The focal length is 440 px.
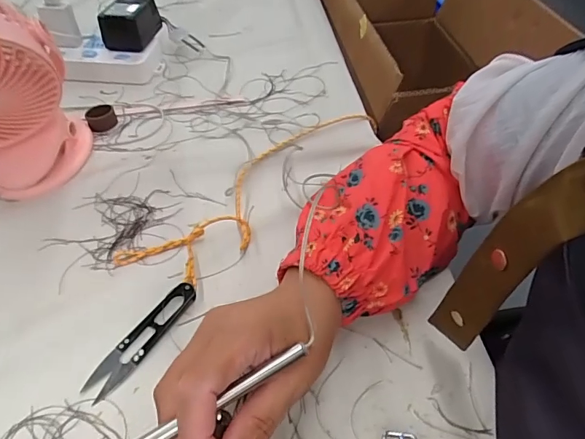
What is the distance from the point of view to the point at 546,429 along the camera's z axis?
23.8cm

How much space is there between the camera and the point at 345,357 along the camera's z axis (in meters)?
0.32

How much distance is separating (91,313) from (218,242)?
0.378 ft

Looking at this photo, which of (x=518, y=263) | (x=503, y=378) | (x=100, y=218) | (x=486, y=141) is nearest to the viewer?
(x=518, y=263)

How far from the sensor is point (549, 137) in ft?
0.86

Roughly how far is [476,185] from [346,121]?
18.4 cm

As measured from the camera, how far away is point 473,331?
0.27 meters

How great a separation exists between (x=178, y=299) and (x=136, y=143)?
0.642 ft

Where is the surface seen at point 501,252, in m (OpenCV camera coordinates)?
(0.108, 0.017, 0.226)

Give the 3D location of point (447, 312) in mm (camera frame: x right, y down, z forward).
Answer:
(102, 61, 287)

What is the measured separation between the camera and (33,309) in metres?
0.34

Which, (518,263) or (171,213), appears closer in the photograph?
(518,263)

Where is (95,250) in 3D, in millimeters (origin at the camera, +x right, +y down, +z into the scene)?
(-172, 27, 379)

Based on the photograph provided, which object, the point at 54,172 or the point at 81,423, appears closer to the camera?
the point at 81,423

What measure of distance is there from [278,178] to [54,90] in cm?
20.9

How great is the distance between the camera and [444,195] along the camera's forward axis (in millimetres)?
333

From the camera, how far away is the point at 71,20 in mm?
517

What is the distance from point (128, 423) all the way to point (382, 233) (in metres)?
0.22

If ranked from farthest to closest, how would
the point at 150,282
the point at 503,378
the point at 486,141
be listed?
the point at 150,282 > the point at 486,141 > the point at 503,378

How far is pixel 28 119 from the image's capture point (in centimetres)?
37.4

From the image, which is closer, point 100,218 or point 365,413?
point 365,413

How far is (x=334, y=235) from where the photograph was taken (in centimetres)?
30.6

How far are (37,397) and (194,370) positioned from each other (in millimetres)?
159
